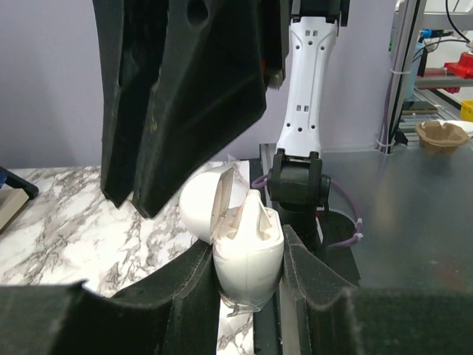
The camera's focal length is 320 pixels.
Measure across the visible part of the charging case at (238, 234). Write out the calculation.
True size ~ 5.0 cm
Edge pixels: (206, 171), (271, 297)
Size in pixels = sqrt((271 - 206)**2 + (297 - 171)**2) = 142 px
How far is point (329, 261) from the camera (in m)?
0.493
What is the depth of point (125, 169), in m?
0.140
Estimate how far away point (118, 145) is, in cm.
13.3
